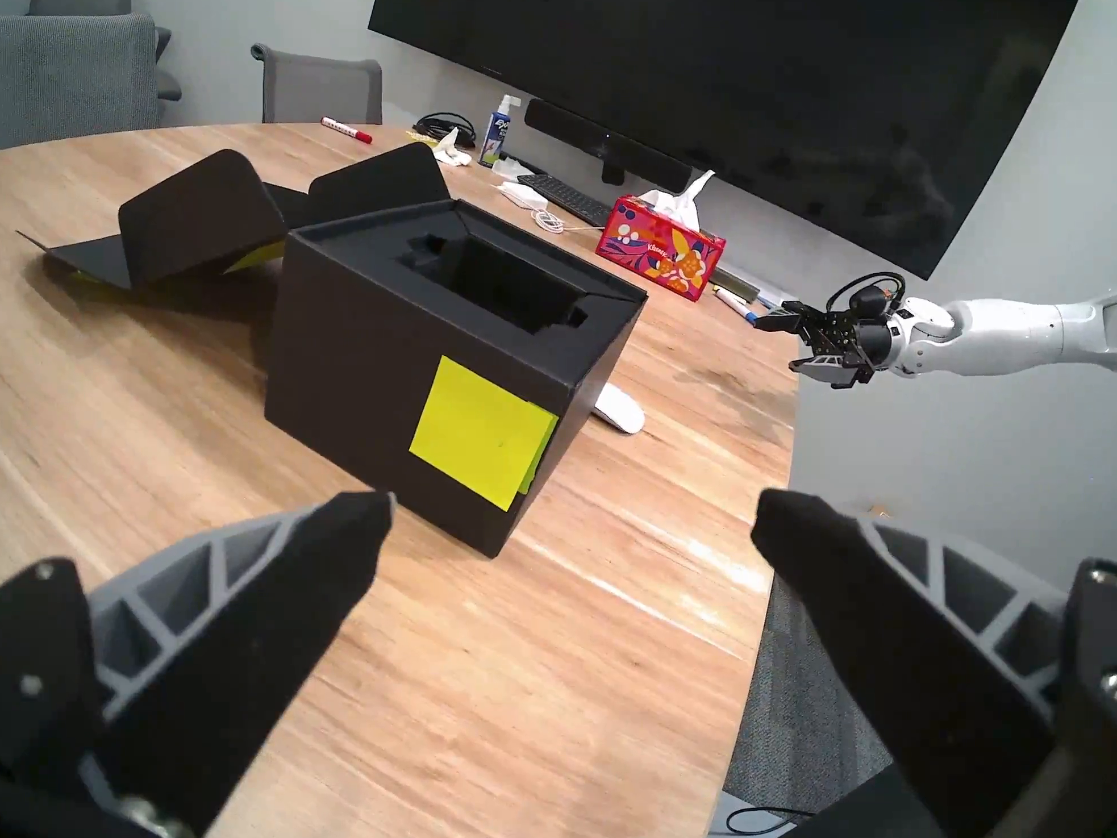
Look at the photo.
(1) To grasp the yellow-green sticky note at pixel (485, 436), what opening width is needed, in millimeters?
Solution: 80 mm
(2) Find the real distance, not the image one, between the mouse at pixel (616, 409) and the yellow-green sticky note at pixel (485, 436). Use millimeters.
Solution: Approximately 272 mm.
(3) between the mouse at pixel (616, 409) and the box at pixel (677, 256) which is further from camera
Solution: The box is more distant.
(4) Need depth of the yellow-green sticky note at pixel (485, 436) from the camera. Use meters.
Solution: About 0.337 m.
